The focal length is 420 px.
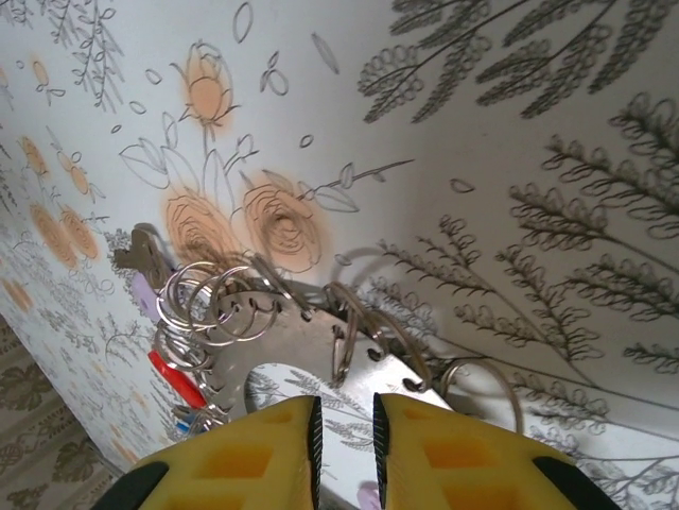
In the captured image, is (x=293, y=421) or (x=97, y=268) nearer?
(x=293, y=421)

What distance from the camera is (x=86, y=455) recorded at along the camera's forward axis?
62.2 cm

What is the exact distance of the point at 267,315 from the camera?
0.428 feet

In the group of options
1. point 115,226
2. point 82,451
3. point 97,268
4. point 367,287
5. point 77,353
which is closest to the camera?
point 367,287

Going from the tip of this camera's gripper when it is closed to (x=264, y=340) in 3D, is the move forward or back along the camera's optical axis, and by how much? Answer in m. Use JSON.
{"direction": "forward", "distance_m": 0.046}

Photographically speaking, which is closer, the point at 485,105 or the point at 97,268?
the point at 485,105

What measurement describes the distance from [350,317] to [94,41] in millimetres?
109

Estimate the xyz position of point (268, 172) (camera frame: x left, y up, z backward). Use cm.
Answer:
(1.8, 2.0, -10.3)

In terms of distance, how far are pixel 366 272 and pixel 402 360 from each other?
0.03 metres

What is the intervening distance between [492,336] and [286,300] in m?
0.06

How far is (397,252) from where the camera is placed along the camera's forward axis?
0.09m

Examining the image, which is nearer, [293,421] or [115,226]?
[293,421]

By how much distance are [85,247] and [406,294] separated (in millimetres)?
182

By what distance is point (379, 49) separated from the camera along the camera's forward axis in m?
0.07

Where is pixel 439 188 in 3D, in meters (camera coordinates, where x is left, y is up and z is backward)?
(-0.018, 0.013, -0.079)

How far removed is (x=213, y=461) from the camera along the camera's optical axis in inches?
2.69

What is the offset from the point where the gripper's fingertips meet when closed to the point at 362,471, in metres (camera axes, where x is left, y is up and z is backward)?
(-0.006, -0.043, -0.057)

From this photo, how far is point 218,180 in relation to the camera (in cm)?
11.7

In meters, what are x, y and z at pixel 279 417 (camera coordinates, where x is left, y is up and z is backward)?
(0.012, -0.031, -0.078)

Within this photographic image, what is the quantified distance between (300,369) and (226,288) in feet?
0.12

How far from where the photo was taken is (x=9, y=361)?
556 millimetres

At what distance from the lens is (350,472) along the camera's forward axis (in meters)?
0.16

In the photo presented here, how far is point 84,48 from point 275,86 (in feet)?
0.25

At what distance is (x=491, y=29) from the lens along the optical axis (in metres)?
0.06

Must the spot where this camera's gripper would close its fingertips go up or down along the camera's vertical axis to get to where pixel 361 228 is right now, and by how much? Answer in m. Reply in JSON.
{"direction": "up", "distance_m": 0.041}

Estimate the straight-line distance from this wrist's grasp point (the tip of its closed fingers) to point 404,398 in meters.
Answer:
0.02

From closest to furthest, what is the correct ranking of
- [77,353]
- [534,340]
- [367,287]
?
[534,340], [367,287], [77,353]
